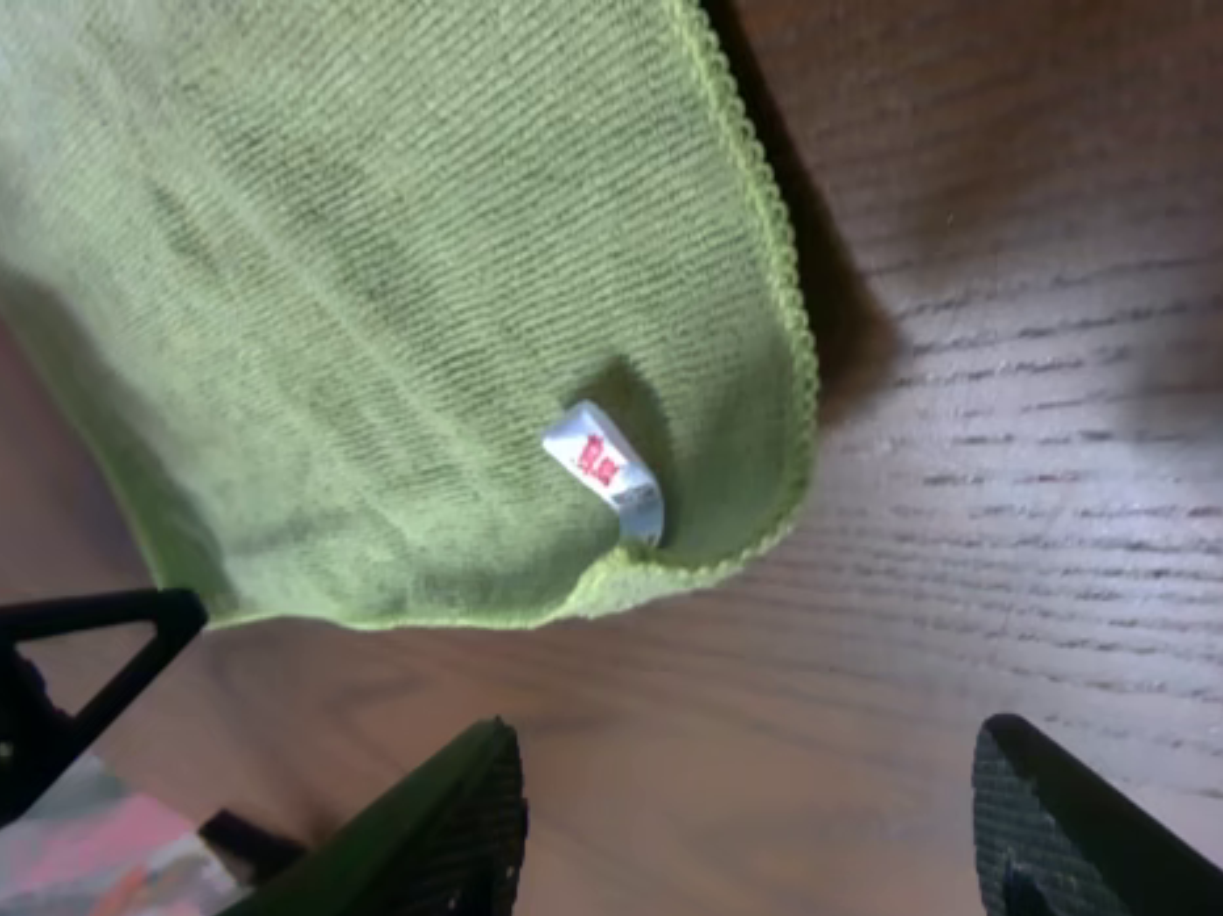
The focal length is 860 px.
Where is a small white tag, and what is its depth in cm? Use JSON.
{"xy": [583, 442], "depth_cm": 14.7}
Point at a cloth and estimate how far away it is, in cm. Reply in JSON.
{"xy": [345, 227], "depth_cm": 16.1}
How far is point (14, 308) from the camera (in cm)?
28.3
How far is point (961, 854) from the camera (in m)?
0.17
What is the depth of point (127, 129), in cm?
18.8
